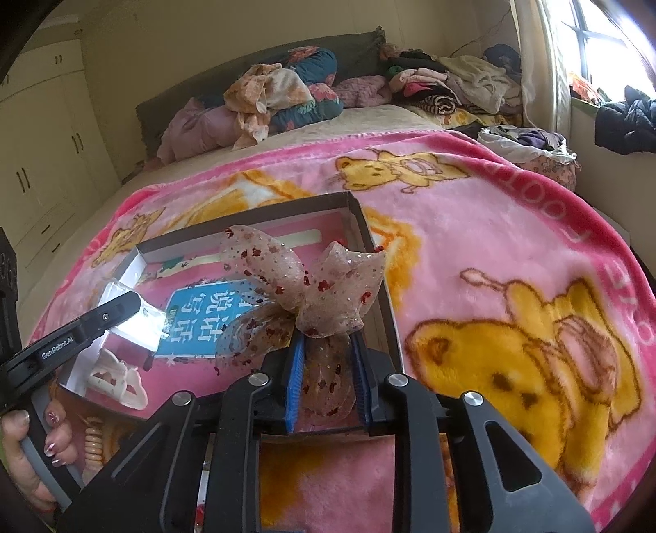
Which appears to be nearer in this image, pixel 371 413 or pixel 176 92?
pixel 371 413

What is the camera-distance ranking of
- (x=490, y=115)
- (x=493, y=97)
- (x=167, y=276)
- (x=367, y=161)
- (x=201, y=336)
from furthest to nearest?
1. (x=490, y=115)
2. (x=493, y=97)
3. (x=367, y=161)
4. (x=167, y=276)
5. (x=201, y=336)

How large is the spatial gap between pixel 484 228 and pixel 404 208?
97 millimetres

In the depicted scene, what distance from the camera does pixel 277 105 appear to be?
0.911 metres

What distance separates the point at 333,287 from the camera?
115 millimetres

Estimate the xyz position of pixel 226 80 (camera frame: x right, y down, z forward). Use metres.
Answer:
(-0.761, -1.436, 1.408)

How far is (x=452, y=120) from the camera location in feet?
3.583

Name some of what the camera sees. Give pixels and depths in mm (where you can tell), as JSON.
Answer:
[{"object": "pink blanket", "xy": [492, 230], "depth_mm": 222}, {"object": "beige coil hair tie", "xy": [95, 443]}, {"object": "sheer bow", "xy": [304, 287], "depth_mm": 119}]

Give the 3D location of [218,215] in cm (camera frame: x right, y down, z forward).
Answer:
(-17.2, -8.6, 37.2)

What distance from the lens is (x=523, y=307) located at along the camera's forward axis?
0.148 meters

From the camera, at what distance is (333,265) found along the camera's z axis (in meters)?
0.117

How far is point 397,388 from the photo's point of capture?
7.0 centimetres

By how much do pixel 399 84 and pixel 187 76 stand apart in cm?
176.6

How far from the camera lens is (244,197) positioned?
40.7cm

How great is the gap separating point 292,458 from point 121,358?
0.652 ft

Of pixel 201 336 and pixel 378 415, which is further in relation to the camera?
pixel 201 336

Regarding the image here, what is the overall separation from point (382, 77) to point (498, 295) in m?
1.672

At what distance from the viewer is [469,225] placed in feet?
0.774
